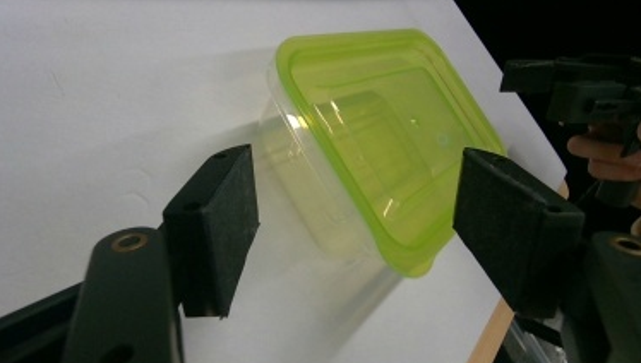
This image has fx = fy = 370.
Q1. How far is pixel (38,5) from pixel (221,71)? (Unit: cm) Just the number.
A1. 7.8

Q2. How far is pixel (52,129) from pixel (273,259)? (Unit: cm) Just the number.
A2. 9.9

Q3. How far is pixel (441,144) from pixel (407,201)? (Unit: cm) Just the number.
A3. 5.8

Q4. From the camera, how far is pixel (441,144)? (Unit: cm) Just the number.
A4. 20.9

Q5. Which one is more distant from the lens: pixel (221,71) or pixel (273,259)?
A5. pixel (221,71)

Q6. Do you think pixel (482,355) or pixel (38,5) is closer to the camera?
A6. pixel (38,5)

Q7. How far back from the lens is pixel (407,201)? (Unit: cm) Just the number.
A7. 16.8

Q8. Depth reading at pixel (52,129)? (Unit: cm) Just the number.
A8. 13.9

